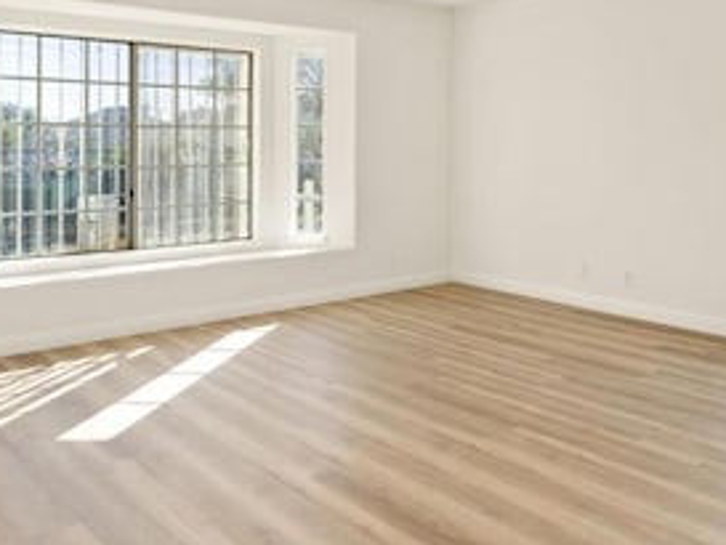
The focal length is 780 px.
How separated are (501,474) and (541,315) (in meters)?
2.97

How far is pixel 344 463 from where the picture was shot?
11.3 feet

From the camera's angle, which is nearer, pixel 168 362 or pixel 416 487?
pixel 416 487

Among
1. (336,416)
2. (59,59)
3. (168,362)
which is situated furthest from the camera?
(59,59)

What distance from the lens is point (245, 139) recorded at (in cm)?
695

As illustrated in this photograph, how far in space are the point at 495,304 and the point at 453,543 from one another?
3.88 meters

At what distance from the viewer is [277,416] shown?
4067 mm

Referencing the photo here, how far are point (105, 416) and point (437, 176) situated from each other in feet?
13.4

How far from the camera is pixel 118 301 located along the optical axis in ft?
19.4

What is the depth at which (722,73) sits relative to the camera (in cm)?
499

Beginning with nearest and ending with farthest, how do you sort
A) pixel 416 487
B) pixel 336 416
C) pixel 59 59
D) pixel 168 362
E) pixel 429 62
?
pixel 416 487
pixel 336 416
pixel 168 362
pixel 59 59
pixel 429 62

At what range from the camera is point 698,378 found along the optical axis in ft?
14.1

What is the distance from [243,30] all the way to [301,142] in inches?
43.3

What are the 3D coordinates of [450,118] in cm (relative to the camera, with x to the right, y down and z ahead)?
(87, -150, 742)

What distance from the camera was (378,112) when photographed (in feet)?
22.8

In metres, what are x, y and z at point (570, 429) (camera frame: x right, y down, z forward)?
(0.98, 0.72, 3.65)

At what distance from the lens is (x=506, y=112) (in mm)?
6796

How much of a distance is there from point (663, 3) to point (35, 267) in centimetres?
489

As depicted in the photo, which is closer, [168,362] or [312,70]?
[168,362]

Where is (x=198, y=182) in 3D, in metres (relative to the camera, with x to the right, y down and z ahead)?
(-1.31, -0.78, 6.75)

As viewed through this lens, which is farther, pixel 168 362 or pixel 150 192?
pixel 150 192

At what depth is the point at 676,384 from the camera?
4230 mm

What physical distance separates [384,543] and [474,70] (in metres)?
5.22
